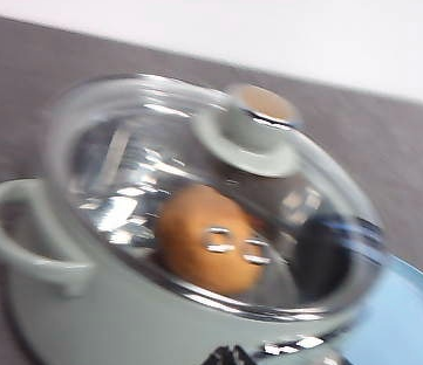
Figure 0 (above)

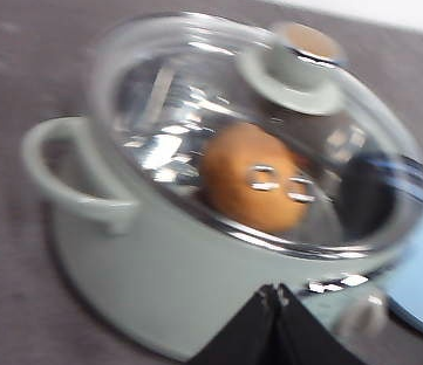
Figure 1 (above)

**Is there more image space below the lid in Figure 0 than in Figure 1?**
No

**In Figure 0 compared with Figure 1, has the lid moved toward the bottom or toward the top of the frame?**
Toward the bottom

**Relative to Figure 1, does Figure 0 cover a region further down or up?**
Up

